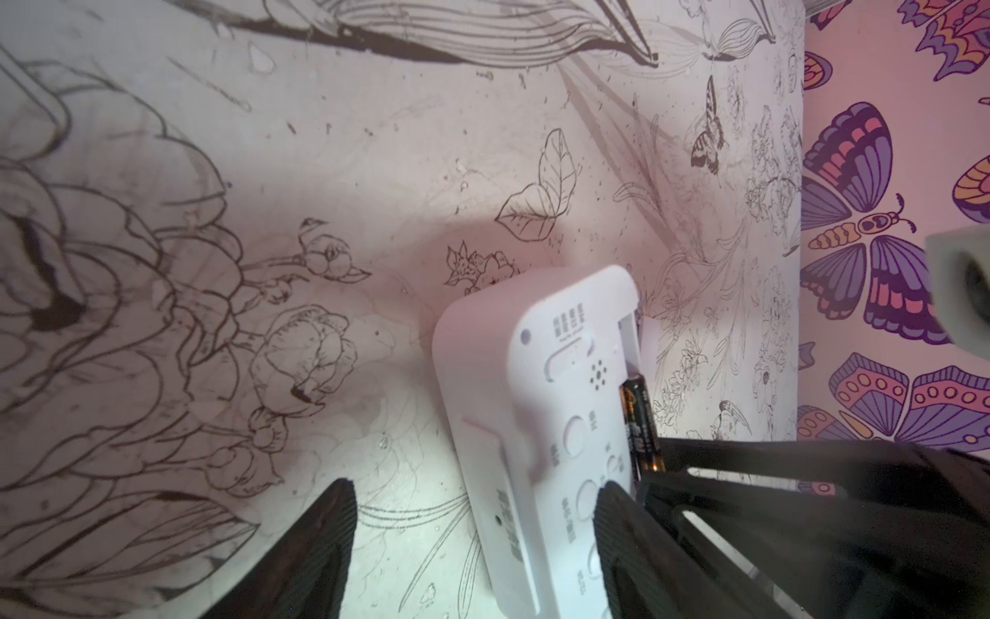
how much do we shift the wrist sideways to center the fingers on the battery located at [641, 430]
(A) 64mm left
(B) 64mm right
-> (B) 64mm right
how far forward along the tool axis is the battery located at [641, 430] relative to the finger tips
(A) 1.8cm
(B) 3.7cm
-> (B) 3.7cm
